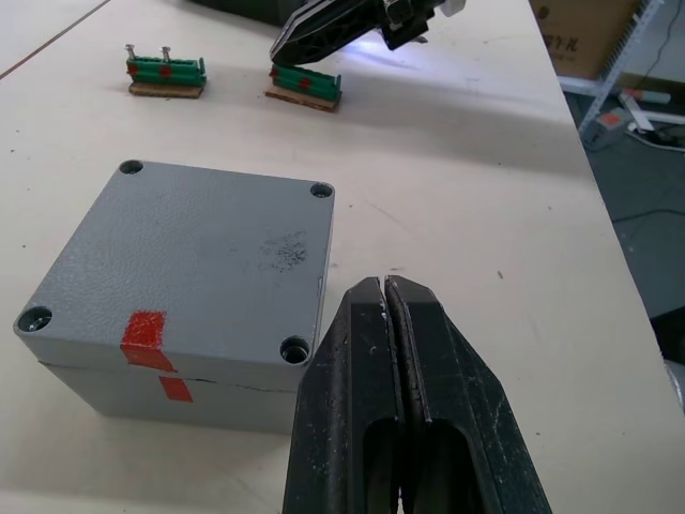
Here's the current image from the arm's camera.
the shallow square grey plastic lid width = 76 mm
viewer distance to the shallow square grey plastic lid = 125 mm
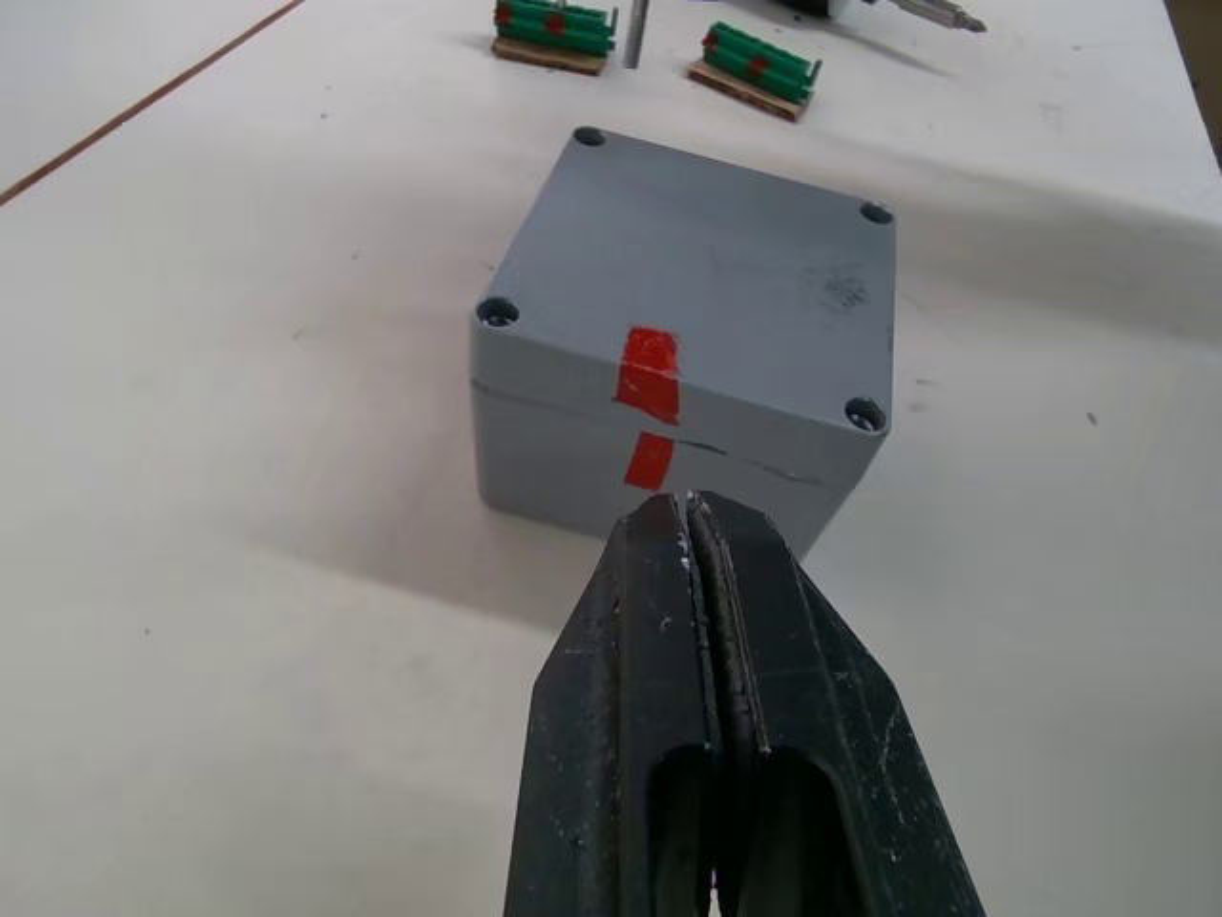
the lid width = 74 mm
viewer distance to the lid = 147 mm
